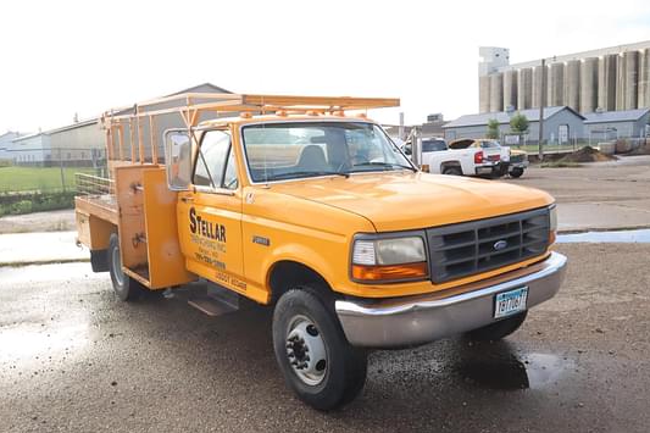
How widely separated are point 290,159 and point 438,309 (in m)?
1.87

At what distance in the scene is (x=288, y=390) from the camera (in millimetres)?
4257

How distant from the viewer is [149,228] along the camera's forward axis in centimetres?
536

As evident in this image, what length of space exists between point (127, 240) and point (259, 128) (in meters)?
2.15

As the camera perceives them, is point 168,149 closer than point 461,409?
No

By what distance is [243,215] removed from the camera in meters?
4.44

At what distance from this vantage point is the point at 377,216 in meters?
3.46

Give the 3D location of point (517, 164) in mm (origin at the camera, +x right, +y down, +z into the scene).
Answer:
(8144, -2220, 24454)

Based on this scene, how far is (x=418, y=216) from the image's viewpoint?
3.53 m

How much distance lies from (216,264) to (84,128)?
38112 mm

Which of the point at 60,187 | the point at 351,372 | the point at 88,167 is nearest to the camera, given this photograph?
the point at 351,372

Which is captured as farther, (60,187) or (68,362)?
(60,187)

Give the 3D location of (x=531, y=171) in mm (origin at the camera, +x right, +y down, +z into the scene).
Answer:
(11080, -2430, 31112)

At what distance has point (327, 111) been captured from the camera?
18.4 ft

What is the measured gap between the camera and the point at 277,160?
469 centimetres

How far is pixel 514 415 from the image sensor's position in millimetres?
3798

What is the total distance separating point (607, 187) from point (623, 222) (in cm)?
916

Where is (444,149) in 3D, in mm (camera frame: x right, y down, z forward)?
(5024, -2824, 24318)

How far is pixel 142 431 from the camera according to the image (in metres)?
3.74

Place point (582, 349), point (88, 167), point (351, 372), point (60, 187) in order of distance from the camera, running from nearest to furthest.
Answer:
1. point (351, 372)
2. point (582, 349)
3. point (60, 187)
4. point (88, 167)

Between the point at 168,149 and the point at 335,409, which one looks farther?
the point at 168,149

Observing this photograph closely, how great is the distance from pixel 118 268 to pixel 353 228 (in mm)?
4233

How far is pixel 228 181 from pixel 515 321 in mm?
2677
